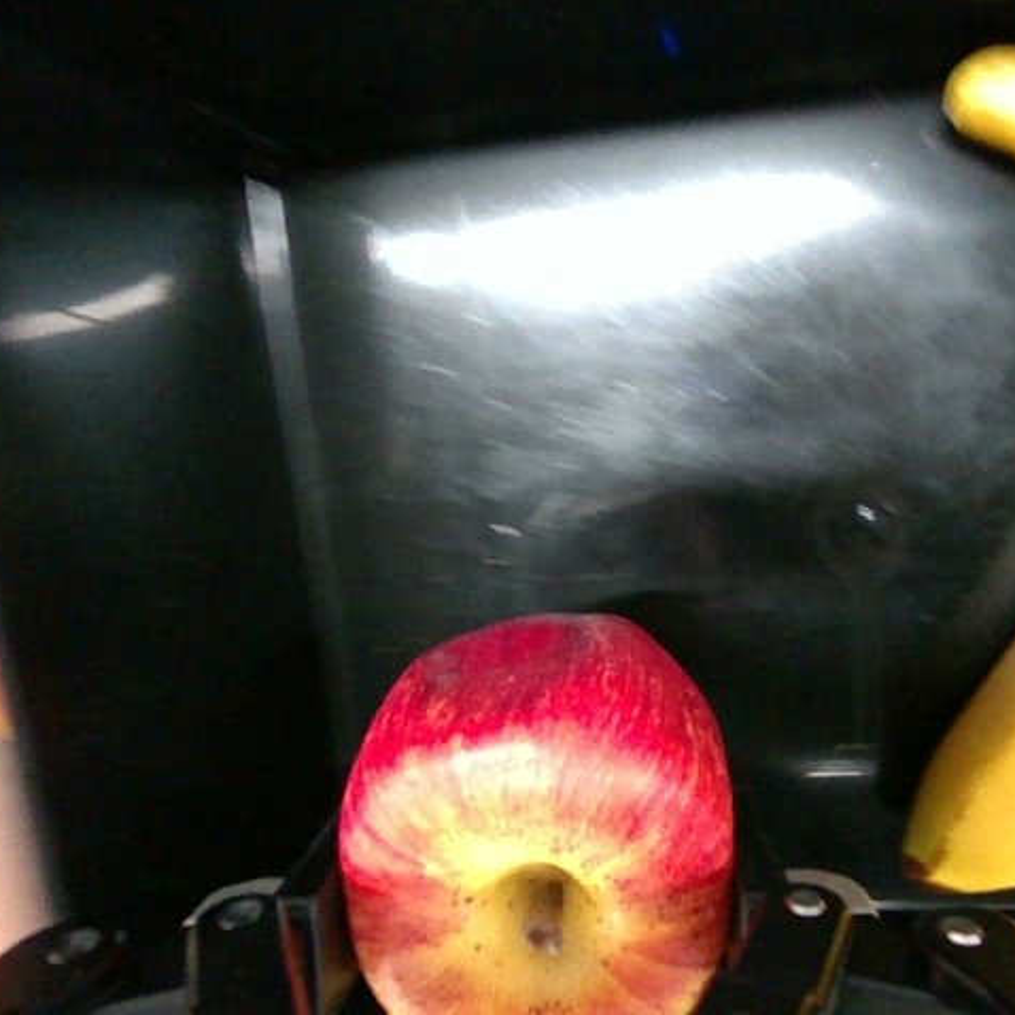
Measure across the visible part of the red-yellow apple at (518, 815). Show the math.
True span ≈ 6.0 cm
Opposite edges: (342, 815), (731, 815)
Span in pixels = 731 - 342 = 389 px
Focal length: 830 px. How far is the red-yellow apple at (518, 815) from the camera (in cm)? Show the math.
Distance = focal length × true span / span in pixels = 830 × 6.0 / 389 = 12.8 cm
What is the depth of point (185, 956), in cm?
10.9
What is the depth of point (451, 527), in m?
0.224
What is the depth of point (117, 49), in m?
0.153
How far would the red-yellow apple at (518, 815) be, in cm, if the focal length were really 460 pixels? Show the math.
Distance = focal length × true span / span in pixels = 460 × 6.0 / 389 = 7.1 cm
